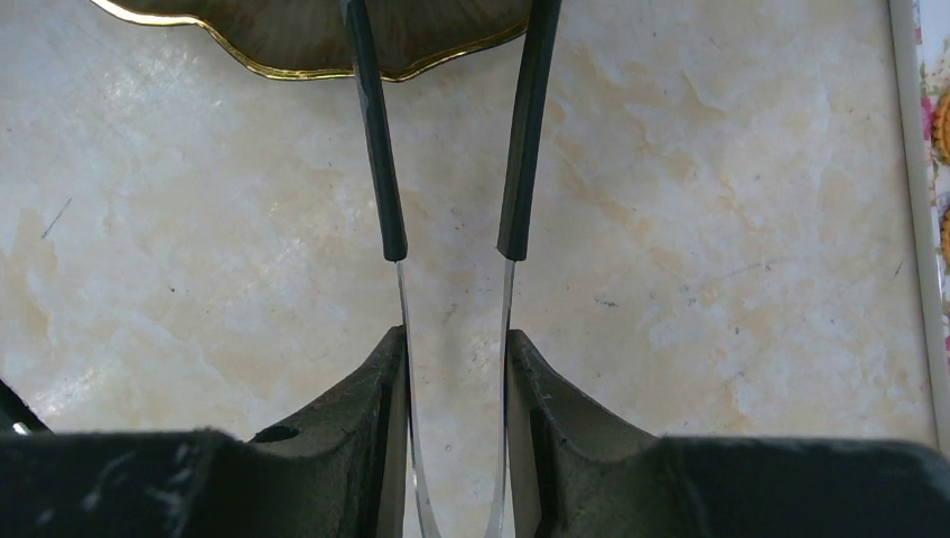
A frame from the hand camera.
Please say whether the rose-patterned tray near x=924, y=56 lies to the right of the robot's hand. yes
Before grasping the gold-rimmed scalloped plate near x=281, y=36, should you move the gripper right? no
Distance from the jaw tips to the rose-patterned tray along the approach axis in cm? 12.5 centimetres ahead.
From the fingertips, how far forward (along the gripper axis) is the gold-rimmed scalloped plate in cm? Still 7.7 centimetres.
